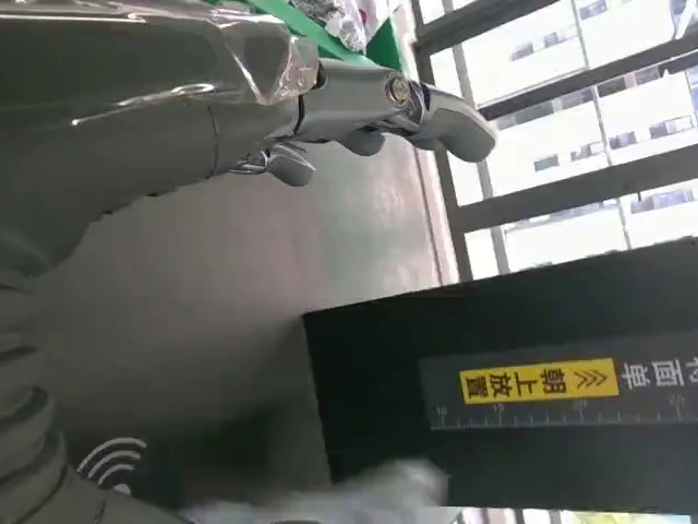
(1) Point to the white wireless-wave symbol, then give the depth in meters.
Solution: 113,464, 0.227 m
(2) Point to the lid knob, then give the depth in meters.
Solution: The camera can't see the lid knob from here.
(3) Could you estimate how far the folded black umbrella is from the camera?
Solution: I can't tell, because I don't see any folded black umbrella.
